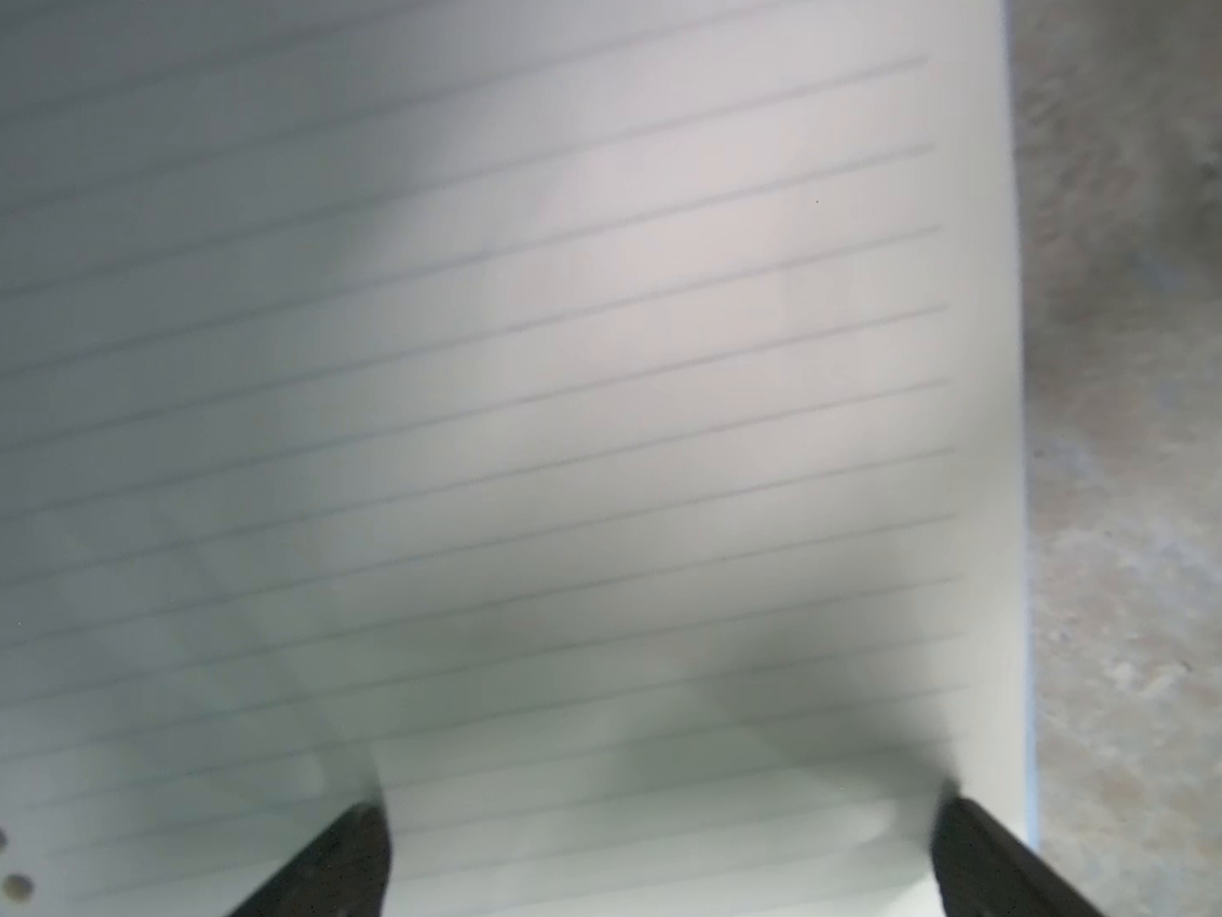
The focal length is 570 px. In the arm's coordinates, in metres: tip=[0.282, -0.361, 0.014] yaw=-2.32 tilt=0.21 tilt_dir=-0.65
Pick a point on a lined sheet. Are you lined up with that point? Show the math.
Lined sheet: pixel (474, 333)
Spot straight below the gripper: (663, 796)
Offset right in the image ≈ -0.026 m
Offset up in the image ≈ 0.073 m
Image right, in the arm's axes = (cos(yaw), sin(yaw)) = (cos(-2.32), sin(-2.32)) = (-0.681, -0.732)
Image up, in the arm's axes = (-sin(yaw), cos(yaw)) = (0.732, -0.681)
Move = offset right * image right + offset up * image up = -0.026 * (-0.681, -0.732) + 0.073 * (0.732, -0.681) = (0.071, -0.031) m
New position = tip + move = (0.282, -0.361) + (0.071, -0.031) = (0.353, -0.392) m
Length of the move = sqrt(0.071^2 + (-0.031)^2) = 0.077 m
Lined up (within 0.02 m)? 0.077 >= 0.02, so no
